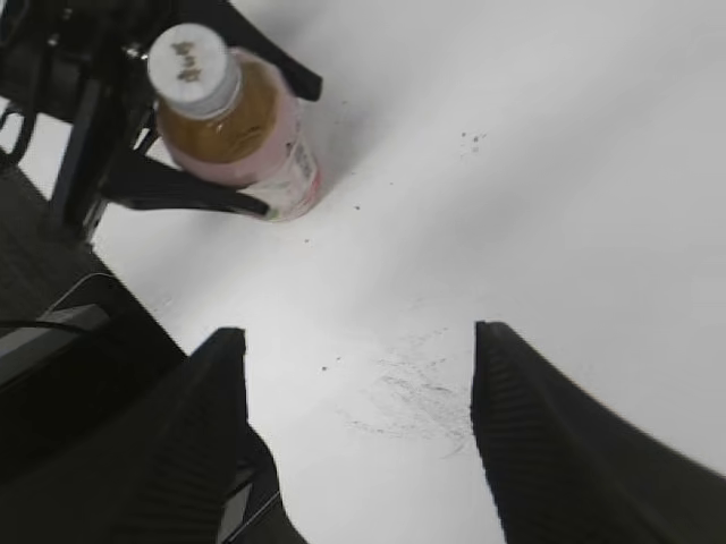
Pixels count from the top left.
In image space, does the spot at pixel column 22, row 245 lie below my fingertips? no
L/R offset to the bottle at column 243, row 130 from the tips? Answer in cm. left by 5 cm
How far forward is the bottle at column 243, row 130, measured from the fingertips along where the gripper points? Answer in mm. roughly 131 mm
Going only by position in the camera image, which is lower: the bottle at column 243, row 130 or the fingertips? the fingertips
